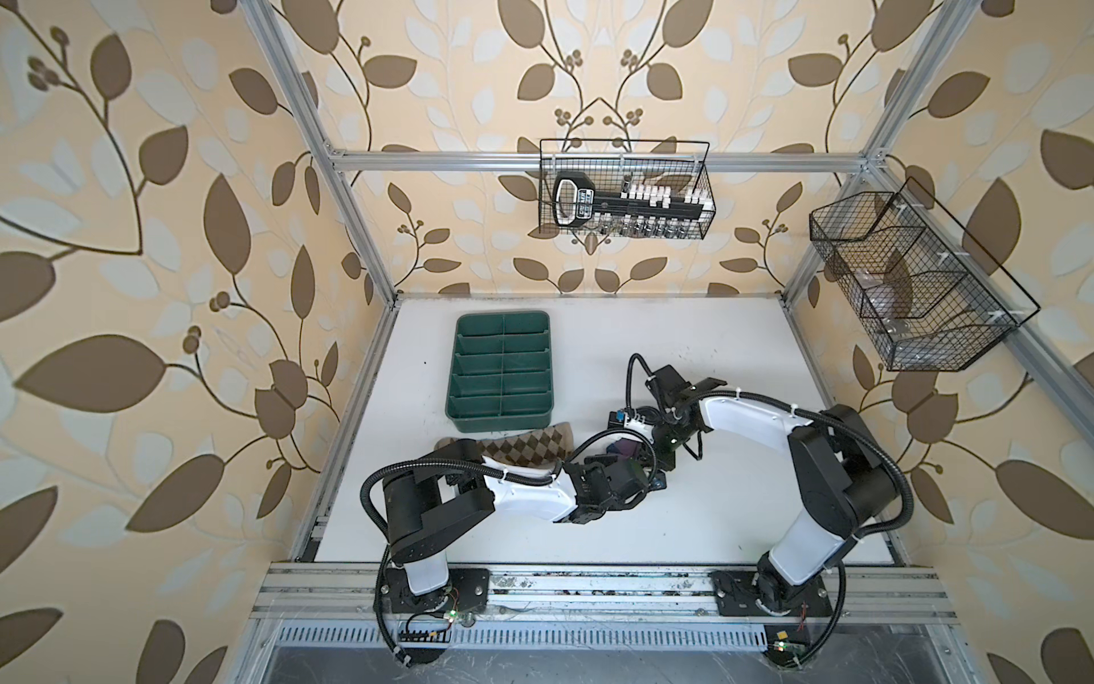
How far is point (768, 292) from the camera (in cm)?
125.9
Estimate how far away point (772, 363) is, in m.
1.071
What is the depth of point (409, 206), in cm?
103.9
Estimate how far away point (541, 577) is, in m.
0.777
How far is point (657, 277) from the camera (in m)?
1.213
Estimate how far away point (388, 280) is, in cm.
121.6
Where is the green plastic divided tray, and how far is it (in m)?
(500, 378), 0.972 m
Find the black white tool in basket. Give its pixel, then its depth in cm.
(650, 210), 84.2 cm
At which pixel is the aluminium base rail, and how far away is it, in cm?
(672, 608), 74.2 cm
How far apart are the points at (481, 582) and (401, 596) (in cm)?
13.9
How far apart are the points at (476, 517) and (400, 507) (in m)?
0.091
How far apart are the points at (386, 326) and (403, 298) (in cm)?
10.2
